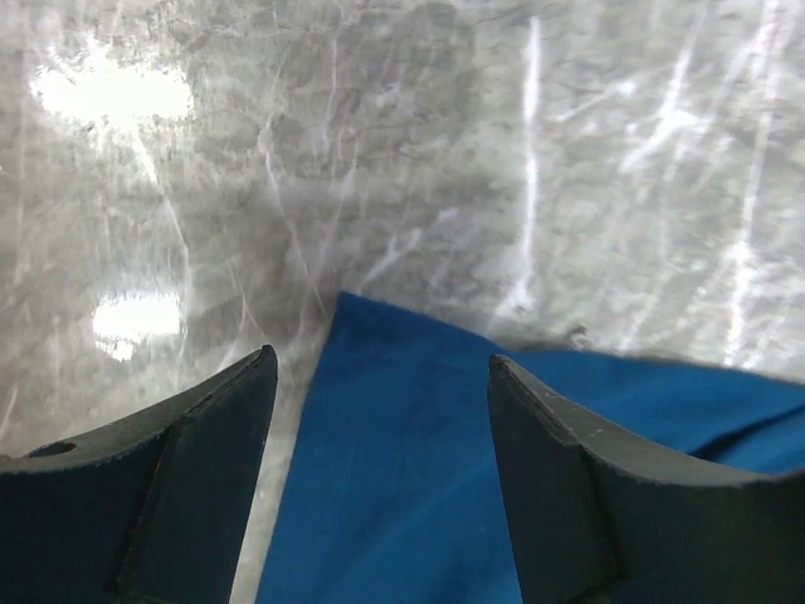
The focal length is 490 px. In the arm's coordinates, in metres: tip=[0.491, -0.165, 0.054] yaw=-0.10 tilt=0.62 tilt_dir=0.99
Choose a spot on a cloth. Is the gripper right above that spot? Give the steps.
Cloth: pixel (393, 519)
Where the gripper would land: (357, 326)
Gap right in the image ≈ 0.014 m
Gap up in the image ≈ -0.096 m
Image right, in the arm's axes = (cos(yaw), sin(yaw)) = (cos(-0.10), sin(-0.10)) = (0.995, -0.100)
Image up, in the arm's axes = (-sin(yaw), cos(yaw)) = (0.100, 0.995)
Move = gap right × image right + gap up × image up = 0.014 × (0.995, -0.100) + (-0.096) × (0.100, 0.995) = (0.004, -0.097) m
New position = tip + move = (0.491, -0.165) + (0.004, -0.097) = (0.495, -0.262) m
Distance to move = √(0.004² + (-0.097)²) = 0.097 m
Lined up (within 0.02 m)? 0.097 ≥ 0.02, so no
